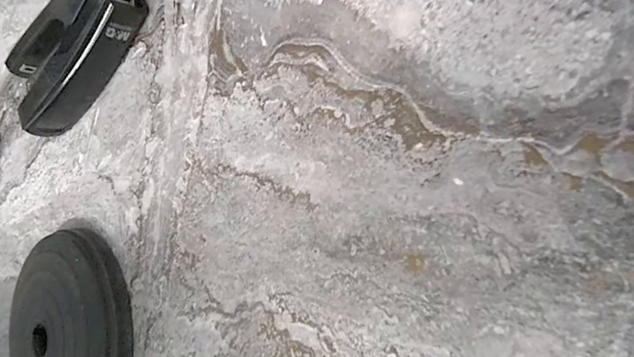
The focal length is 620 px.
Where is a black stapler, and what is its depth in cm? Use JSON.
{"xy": [74, 44], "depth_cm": 31.7}
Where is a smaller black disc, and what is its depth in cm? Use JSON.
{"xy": [74, 301], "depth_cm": 31.5}
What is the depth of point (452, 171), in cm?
19.0
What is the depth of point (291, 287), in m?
0.234
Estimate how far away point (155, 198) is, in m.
0.302
